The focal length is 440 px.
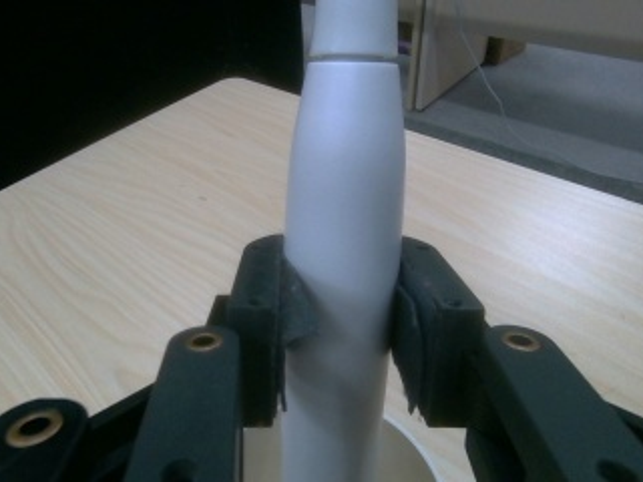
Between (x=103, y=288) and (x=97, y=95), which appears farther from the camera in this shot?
(x=97, y=95)

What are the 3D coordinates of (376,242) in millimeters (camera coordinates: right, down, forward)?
(11, 0, 85)

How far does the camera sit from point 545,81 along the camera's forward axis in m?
1.816

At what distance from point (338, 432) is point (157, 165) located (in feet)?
1.306

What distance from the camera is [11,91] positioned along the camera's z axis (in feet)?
1.718

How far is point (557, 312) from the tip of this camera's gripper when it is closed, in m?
0.234

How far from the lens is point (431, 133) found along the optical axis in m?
1.591

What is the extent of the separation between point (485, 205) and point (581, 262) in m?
0.081

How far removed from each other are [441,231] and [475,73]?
5.876ft

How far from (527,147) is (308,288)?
160.3 cm

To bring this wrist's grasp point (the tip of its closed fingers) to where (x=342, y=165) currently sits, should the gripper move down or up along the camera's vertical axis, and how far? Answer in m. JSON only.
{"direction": "up", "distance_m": 0.020}

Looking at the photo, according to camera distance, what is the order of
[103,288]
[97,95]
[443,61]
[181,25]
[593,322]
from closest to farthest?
1. [593,322]
2. [103,288]
3. [97,95]
4. [181,25]
5. [443,61]

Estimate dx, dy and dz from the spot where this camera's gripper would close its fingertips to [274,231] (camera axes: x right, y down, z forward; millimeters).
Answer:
(-41, -14, 243)

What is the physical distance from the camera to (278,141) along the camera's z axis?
0.453 m

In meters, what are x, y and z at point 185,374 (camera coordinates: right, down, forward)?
(-0.019, 0.019, 0.061)

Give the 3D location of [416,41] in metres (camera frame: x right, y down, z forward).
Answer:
(0.323, -0.681, 1.504)

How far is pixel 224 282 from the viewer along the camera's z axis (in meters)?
0.319

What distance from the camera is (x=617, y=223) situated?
344mm

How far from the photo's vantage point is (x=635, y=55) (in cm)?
121.2

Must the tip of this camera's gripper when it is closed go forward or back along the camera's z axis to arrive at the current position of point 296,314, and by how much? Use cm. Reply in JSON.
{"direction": "back", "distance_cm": 2.8}

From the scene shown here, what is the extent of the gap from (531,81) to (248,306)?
2.063m

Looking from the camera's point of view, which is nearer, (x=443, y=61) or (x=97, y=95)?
(x=97, y=95)

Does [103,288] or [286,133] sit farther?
[286,133]

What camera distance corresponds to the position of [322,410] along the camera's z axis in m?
0.093

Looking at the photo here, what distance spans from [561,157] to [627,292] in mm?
1320

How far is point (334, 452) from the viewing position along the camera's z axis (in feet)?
0.316

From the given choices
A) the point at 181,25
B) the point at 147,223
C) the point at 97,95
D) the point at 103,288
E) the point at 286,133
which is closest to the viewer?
the point at 103,288
